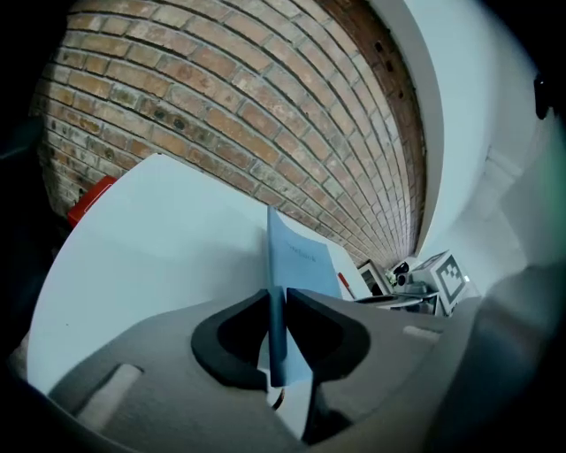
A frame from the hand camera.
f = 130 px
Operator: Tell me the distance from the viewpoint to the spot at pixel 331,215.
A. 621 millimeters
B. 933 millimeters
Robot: A
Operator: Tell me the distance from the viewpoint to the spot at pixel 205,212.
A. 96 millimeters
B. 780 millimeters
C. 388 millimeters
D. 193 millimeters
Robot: D
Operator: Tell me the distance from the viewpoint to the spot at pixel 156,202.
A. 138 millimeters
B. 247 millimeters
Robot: A
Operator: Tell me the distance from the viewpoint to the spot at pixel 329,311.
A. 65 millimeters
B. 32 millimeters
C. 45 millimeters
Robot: A
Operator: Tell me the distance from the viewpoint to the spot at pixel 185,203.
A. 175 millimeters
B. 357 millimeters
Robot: A
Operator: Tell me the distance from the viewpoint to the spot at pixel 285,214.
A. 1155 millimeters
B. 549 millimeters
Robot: B
